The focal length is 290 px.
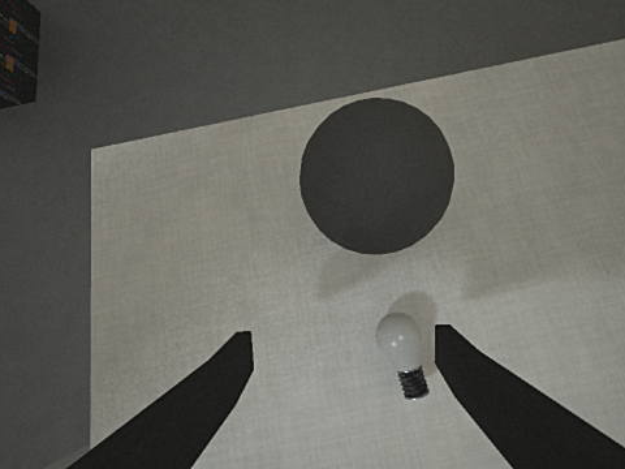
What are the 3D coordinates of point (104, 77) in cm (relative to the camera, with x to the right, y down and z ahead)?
(-72.6, -56.1, 112.6)

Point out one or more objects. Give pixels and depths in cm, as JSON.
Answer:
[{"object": "bulb", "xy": [404, 351], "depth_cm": 12.0}, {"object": "ball", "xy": [376, 176], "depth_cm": 9.5}]

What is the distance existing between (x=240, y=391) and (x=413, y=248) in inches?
4.09

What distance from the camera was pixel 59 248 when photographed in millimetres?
988

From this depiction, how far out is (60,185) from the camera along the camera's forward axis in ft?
3.42

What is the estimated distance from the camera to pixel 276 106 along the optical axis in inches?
39.25

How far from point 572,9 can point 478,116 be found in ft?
4.35

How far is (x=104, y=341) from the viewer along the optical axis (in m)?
0.16

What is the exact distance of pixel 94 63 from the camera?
1.15m

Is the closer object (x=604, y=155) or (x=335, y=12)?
(x=604, y=155)

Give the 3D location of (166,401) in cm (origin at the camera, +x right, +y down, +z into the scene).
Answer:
(-3.4, 4.0, 7.3)

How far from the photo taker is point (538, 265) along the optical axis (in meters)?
0.14

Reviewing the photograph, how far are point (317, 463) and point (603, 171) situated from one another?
213mm

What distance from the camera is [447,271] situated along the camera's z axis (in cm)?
14.5

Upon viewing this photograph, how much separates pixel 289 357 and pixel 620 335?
0.16 meters

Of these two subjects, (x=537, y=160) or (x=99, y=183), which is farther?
(x=99, y=183)

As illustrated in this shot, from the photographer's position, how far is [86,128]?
3.554ft
